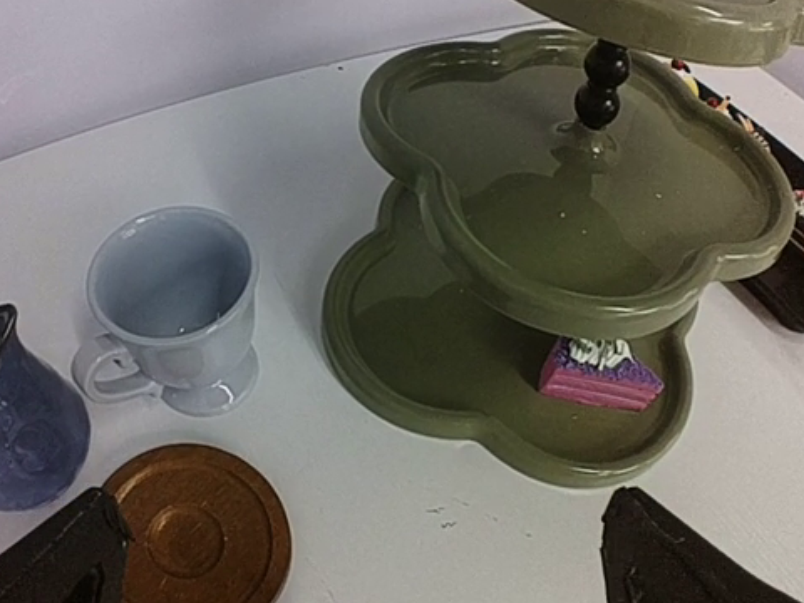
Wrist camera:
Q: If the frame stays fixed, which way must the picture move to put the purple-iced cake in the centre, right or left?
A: Left.
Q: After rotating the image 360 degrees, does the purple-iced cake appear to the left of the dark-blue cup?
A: No.
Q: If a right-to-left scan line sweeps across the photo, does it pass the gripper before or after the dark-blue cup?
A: Before.
